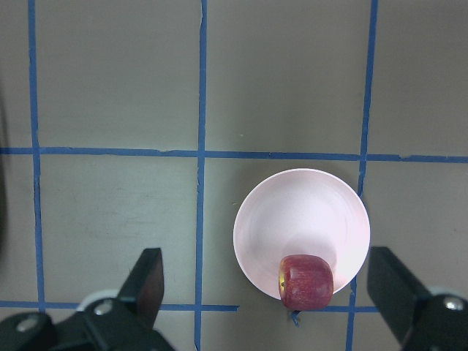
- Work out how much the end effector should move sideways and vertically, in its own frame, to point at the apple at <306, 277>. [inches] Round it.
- Right: 3 in; down: 6 in.
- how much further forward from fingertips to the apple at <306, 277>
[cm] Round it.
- 27 cm.
